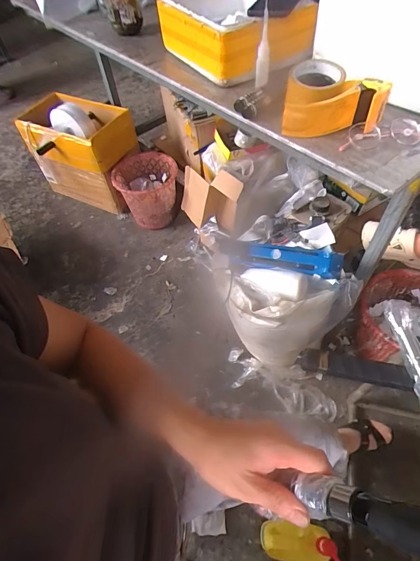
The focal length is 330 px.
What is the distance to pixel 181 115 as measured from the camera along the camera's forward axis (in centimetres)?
127.3

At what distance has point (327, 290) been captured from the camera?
82.8 cm

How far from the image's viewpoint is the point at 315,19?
58.7 cm

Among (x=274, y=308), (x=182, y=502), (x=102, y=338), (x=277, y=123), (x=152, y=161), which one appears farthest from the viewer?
(x=152, y=161)

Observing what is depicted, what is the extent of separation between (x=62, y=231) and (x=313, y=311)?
1277 millimetres

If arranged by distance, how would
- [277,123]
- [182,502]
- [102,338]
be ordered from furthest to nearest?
[277,123] > [182,502] > [102,338]

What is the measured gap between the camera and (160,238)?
1.503m

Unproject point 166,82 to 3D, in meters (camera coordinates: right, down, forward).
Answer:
(-0.097, -0.439, 0.725)

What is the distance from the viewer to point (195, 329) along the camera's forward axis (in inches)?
47.92

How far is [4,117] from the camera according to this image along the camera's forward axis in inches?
80.47

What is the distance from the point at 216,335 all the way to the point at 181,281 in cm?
28.8

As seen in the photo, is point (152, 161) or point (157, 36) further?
point (152, 161)

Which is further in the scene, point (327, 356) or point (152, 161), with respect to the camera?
point (152, 161)

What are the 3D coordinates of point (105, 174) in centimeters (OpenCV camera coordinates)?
(-44.6, -44.8, 138.5)

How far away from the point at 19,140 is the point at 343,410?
2.273 m

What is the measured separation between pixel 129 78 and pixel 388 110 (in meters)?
2.349

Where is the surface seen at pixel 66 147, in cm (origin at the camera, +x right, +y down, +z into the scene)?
(-60.2, -55.5, 136.7)

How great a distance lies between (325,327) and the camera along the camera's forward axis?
891mm

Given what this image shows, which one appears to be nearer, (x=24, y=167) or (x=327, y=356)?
(x=327, y=356)

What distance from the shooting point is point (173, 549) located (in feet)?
1.235

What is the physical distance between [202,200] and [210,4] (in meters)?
0.617

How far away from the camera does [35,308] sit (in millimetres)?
307

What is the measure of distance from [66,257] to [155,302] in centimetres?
49.5
